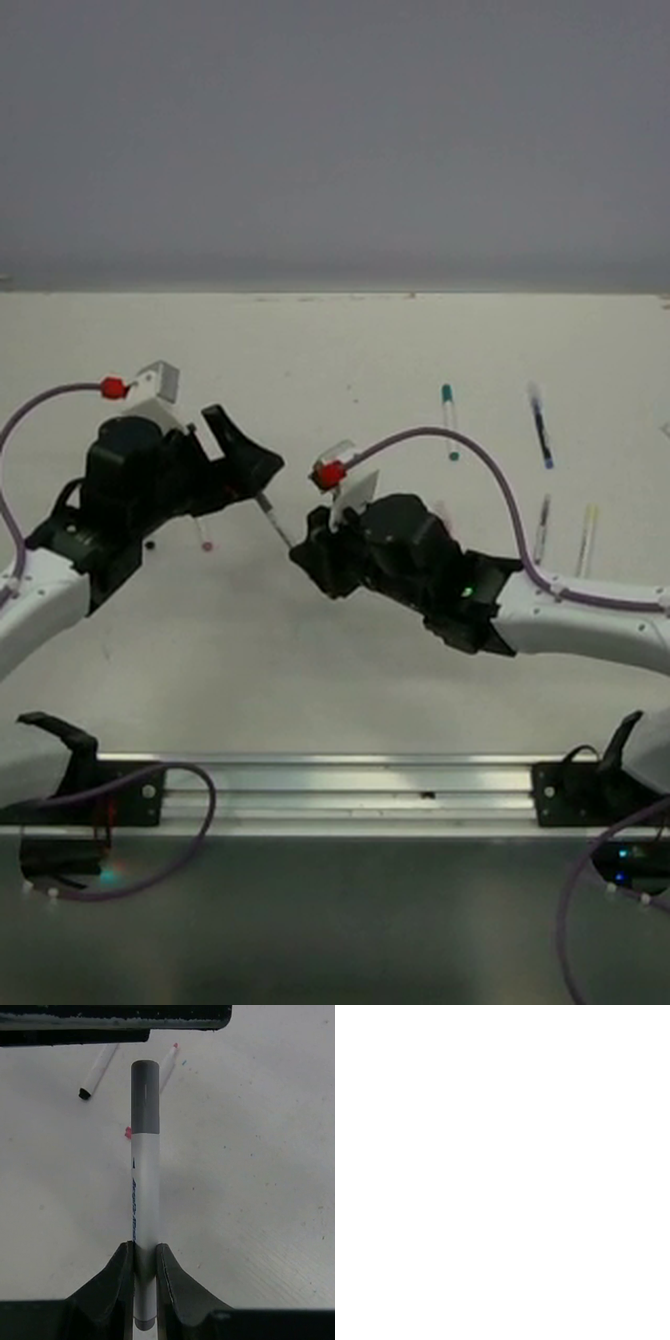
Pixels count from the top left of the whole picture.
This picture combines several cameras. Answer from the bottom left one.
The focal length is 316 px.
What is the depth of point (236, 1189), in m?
0.27
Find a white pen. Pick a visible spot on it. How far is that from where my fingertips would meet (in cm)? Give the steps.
Where the fingertips would meet: at (144, 1240), depth ≈ 14.9 cm
White pen: at (145, 1197), depth ≈ 13.8 cm
Forward = object depth − fingertip depth = 13.8 − 14.9 = -1.1 cm
Right of the fingertips ≈ 0.1 cm
Down from the fingertips ≈ -2.0 cm
Straight-line distance = √(forward² + right² + down²) = √((-1.1)² + 0.1² + (-2.0)²) = 2.3 cm
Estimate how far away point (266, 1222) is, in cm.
25.2
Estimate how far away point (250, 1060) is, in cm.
29.8
